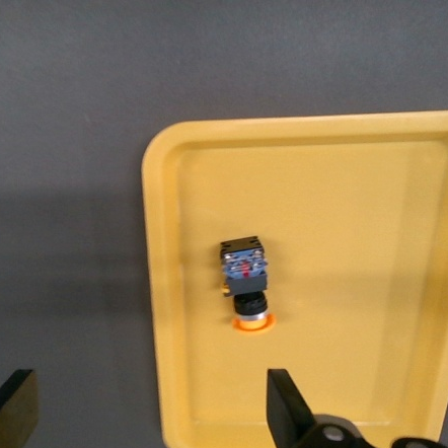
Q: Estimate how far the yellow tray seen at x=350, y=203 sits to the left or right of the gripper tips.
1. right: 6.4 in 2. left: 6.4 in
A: 1
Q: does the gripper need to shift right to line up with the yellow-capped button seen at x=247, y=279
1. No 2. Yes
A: 2
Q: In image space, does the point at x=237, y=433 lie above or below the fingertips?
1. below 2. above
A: 1
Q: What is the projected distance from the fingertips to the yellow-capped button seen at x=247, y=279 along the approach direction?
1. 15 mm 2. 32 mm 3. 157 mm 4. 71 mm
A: 3
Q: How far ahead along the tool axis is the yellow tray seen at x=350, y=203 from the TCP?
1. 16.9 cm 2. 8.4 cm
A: 1
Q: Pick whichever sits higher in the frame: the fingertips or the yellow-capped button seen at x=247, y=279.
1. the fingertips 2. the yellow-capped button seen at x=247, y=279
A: 2
